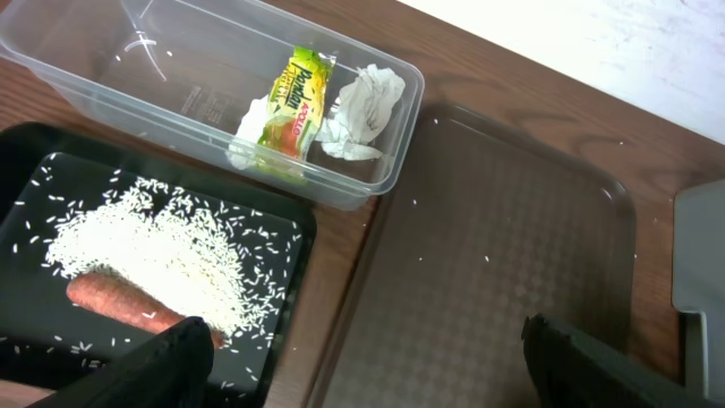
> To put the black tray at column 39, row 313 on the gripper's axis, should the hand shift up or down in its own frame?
down
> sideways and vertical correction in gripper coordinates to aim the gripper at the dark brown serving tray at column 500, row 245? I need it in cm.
14.9 centimetres right, 14.7 centimetres down
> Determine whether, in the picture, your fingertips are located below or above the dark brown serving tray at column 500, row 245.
below
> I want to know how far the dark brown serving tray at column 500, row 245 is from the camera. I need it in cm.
40.7 centimetres
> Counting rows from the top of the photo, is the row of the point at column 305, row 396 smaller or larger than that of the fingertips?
larger
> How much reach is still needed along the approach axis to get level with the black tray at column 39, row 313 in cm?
16.0 centimetres
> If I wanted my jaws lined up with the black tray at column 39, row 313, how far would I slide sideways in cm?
27.0 centimetres left
